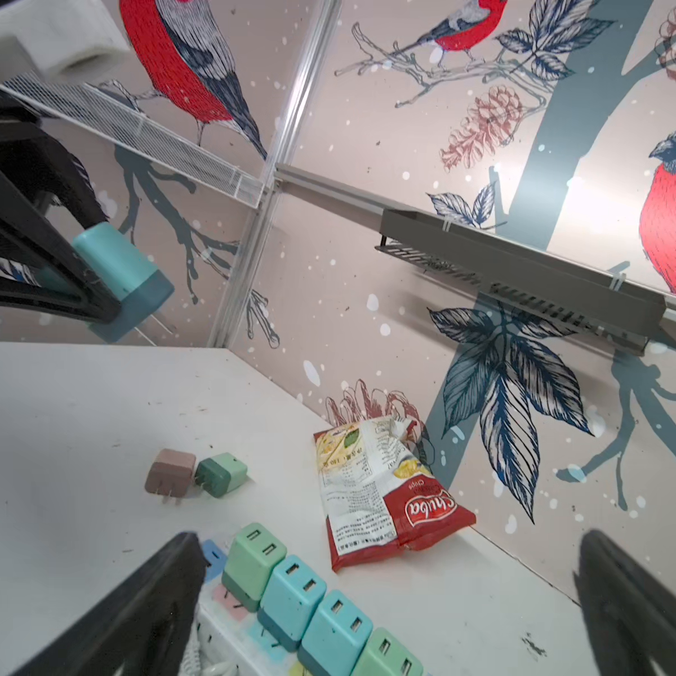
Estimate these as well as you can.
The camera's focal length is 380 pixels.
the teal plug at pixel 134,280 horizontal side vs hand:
left
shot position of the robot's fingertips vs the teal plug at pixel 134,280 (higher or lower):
lower
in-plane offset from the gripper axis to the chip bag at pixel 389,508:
right by 0.4 cm / down by 31.0 cm
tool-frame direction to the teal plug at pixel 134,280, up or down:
up
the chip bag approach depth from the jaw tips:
26.9 cm
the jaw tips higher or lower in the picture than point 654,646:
higher
